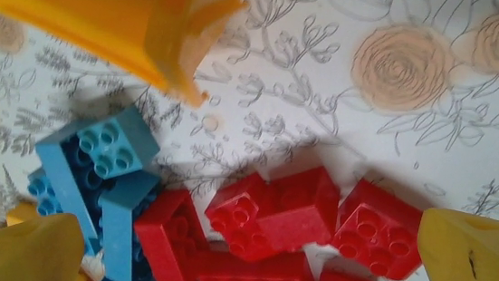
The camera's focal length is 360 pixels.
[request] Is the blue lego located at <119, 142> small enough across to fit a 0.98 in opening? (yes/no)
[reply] No
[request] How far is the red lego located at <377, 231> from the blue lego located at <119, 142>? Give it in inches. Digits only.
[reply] 5.3
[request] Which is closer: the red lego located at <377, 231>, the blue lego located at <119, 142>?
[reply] red lego
